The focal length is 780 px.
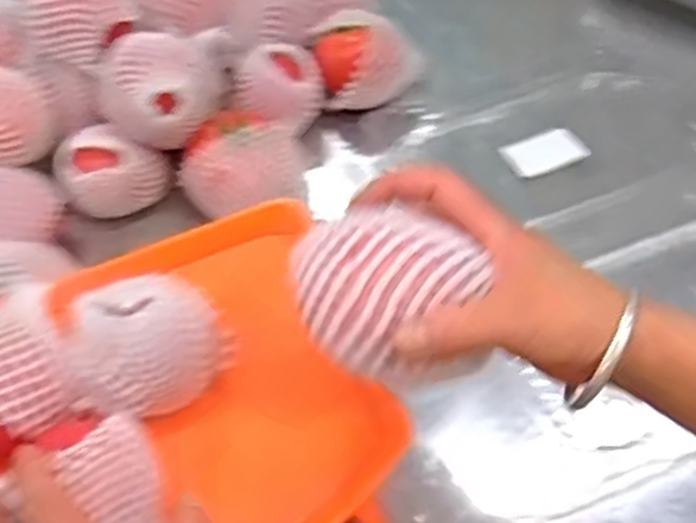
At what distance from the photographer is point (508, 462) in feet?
2.421

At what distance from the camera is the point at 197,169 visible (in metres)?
0.616

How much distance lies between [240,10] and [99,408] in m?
0.385

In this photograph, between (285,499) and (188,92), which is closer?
(285,499)

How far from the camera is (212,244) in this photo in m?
0.493

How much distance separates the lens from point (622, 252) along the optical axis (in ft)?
2.098

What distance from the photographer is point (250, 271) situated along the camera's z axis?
1.732ft

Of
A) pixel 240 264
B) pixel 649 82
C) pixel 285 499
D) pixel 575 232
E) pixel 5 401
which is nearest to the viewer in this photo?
pixel 5 401

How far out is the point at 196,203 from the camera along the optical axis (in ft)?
2.080

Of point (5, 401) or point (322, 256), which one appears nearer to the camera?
point (322, 256)

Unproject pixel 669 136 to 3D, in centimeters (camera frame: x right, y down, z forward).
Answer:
(27.5, -10.7, 68.2)

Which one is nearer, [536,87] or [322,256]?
[322,256]

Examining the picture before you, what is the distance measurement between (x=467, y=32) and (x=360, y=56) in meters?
0.168

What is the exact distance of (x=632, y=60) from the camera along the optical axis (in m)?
0.734

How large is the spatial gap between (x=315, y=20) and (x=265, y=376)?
0.367 metres

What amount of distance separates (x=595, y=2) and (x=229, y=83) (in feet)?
1.224

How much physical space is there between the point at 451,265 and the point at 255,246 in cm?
22.4

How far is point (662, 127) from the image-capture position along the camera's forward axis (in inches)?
27.17

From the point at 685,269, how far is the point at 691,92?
0.605 feet

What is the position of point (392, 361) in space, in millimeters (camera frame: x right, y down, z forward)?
(19, 44, 338)

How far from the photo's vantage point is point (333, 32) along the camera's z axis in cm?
68.0

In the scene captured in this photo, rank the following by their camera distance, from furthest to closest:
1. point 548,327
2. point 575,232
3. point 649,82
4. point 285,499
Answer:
point 649,82 > point 575,232 > point 285,499 > point 548,327

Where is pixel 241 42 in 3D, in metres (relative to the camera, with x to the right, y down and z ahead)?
(-0.092, -0.188, 0.672)
